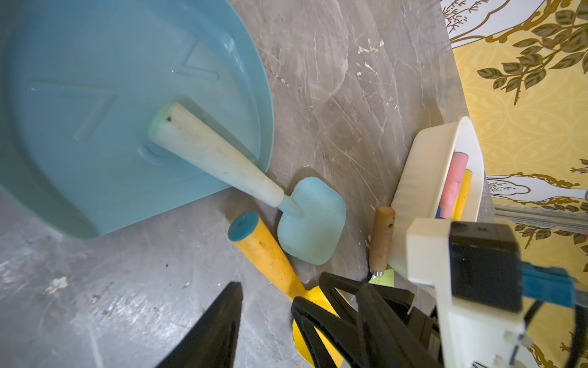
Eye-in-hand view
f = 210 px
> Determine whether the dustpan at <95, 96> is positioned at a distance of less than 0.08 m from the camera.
nope
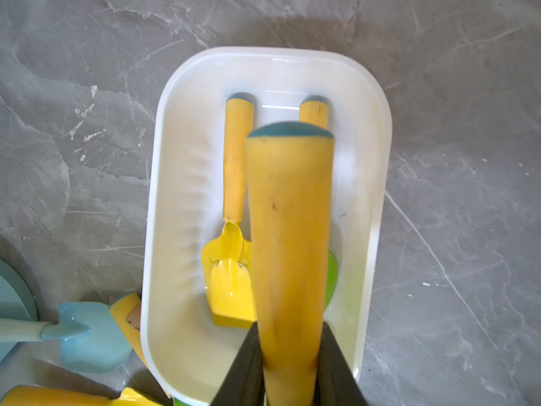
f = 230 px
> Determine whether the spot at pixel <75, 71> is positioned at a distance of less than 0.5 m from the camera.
yep
